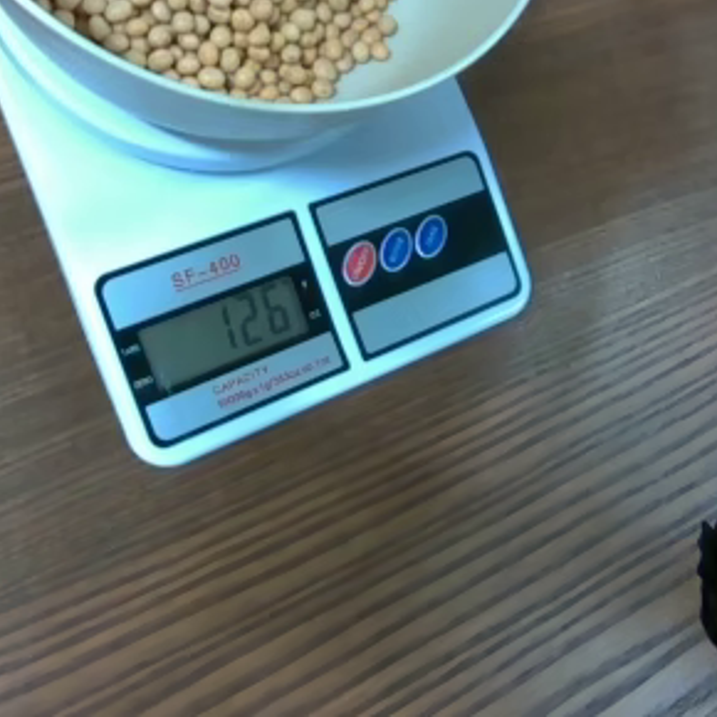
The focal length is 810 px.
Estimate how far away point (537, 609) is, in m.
0.287
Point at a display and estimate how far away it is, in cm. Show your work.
Position in the image: (226, 332)
Opposite edges: (148, 363), (297, 303)
Size in the image = √((297 − 148)² + (363 − 303)²) = 161 px
Actual size ≈ 5.1 cm
Distance = focal length × actual size ÷ size in the image = 810 × 5.1 ÷ 161 = 25.7 cm
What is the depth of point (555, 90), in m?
0.336
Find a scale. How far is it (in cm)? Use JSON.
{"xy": [285, 263], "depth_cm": 26.3}
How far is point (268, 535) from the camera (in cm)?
26.3
